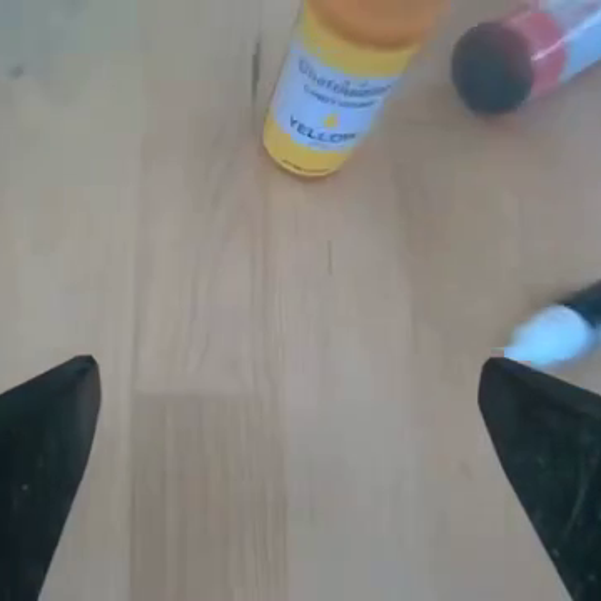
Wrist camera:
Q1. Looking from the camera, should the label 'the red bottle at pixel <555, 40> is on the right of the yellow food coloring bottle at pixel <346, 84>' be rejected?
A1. no

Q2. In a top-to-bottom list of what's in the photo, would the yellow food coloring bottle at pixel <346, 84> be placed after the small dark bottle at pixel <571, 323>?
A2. no

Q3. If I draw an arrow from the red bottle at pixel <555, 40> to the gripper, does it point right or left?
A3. left

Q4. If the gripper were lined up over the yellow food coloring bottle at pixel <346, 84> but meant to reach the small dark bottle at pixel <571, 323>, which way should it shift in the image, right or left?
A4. right

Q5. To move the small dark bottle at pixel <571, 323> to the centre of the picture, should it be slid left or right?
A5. left

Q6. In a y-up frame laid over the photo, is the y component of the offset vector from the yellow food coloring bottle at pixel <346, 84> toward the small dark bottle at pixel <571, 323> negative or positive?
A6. negative

